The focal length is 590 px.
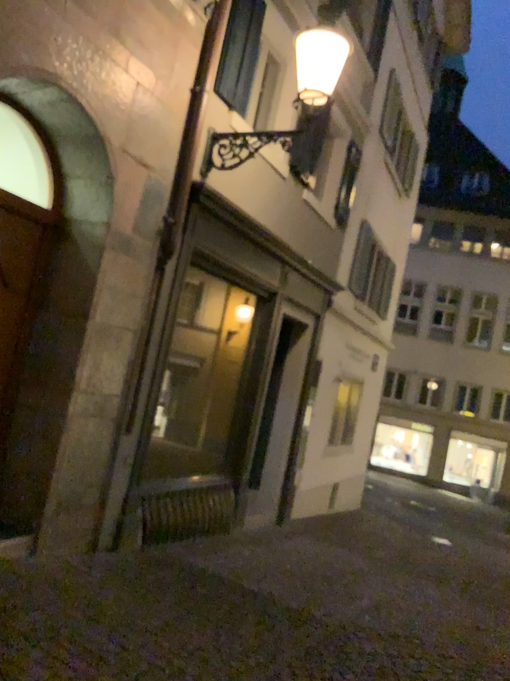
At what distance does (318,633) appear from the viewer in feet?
13.6

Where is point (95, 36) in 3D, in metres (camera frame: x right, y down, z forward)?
(-1.06, -2.02, 3.87)

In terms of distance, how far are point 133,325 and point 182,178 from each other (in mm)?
1304

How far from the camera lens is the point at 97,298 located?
4.31 m

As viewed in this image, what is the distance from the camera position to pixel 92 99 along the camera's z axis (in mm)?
3944

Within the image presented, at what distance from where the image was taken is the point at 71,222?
440 cm

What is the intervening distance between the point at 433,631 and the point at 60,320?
12.4 feet

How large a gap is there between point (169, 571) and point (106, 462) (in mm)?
975

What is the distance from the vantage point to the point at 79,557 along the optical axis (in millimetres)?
4238

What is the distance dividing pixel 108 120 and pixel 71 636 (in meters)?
3.27

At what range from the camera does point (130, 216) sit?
4513mm

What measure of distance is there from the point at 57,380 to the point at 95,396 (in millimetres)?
316

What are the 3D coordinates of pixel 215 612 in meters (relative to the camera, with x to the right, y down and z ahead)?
(-0.27, 1.83, 3.97)

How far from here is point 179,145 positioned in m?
4.82

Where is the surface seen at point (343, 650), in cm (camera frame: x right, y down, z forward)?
(59, 208, 397)

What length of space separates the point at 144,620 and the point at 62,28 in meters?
3.66

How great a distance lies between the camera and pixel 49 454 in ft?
13.8

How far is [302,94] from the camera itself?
4.82 metres
